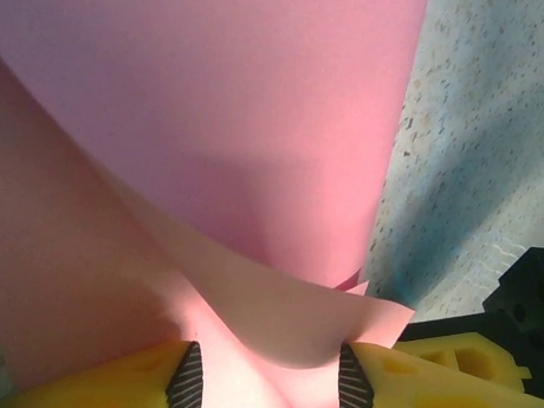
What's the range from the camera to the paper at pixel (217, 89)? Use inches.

2.8 inches, roughly.

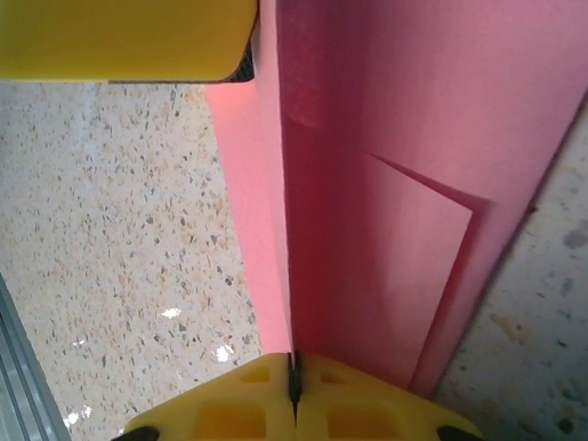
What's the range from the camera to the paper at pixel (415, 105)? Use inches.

3.0 inches, roughly.

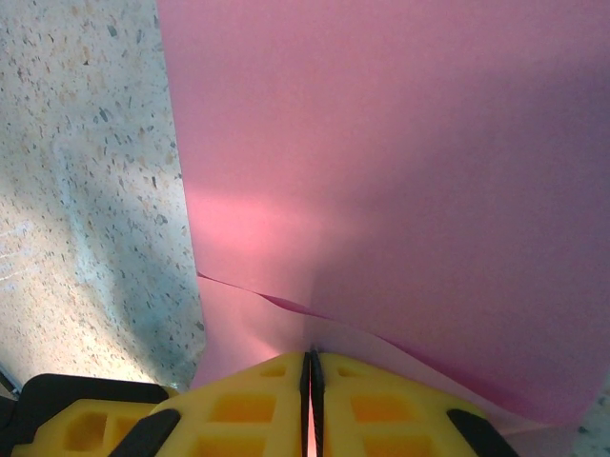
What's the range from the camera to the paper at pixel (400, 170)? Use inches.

2.5 inches, roughly.

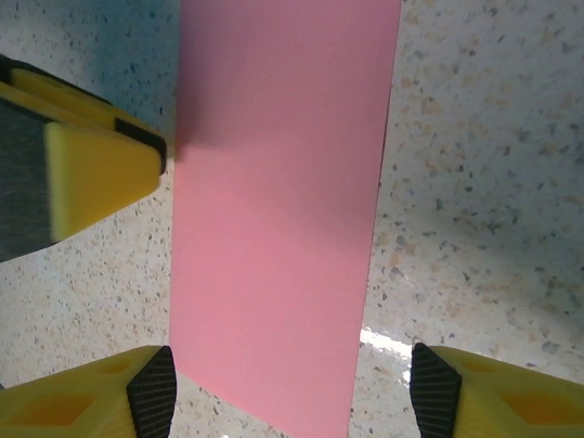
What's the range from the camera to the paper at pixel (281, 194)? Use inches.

6.0 inches, roughly.

